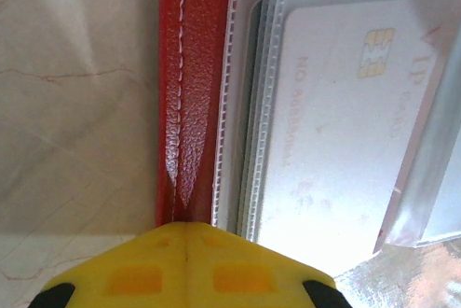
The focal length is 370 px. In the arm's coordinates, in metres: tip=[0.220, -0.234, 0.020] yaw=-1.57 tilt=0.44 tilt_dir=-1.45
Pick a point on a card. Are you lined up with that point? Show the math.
Card: pixel (347, 131)
Going straight down, the gripper lands at: (179, 230)
Error right in the image ~ 0.040 m
Error up in the image ~ 0.027 m
Image right, in the arm's axes = (cos(yaw), sin(yaw)) = (cos(-1.57), sin(-1.57)) = (0.001, -1.000)
Image up, in the arm's axes = (-sin(yaw), cos(yaw)) = (1.000, 0.001)
Move = error right * image right + error up * image up = 0.040 * (0.001, -1.000) + 0.027 * (1.000, 0.001) = (0.027, -0.040) m
Goal = tip + move = (0.220, -0.234) + (0.027, -0.040) = (0.247, -0.274) m
Length of the move = sqrt(0.027**2 + (-0.040)**2) = 0.048 m
Lined up (within 0.02 m)? 0.048 >= 0.02, so no
